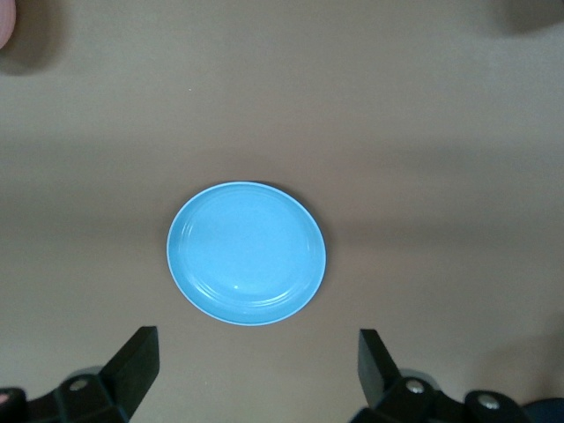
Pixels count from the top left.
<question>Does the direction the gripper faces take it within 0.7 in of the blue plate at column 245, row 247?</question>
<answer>No.</answer>
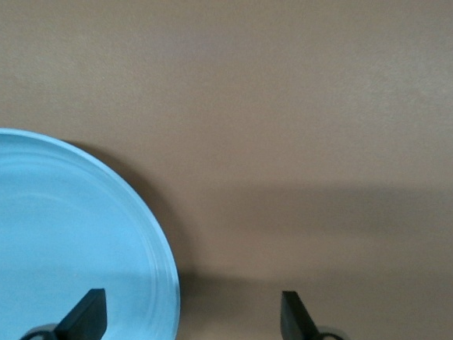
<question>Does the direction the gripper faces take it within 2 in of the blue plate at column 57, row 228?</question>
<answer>No.</answer>
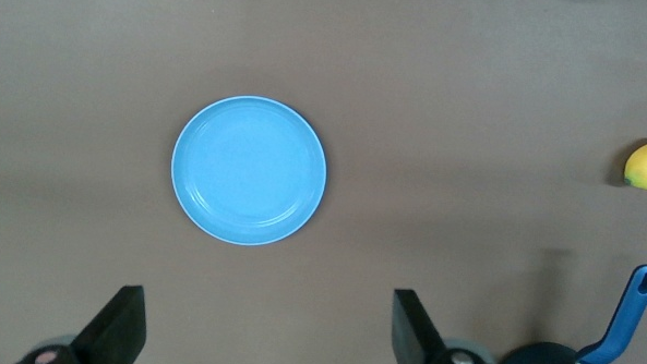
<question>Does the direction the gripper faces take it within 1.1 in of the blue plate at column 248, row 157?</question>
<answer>No.</answer>
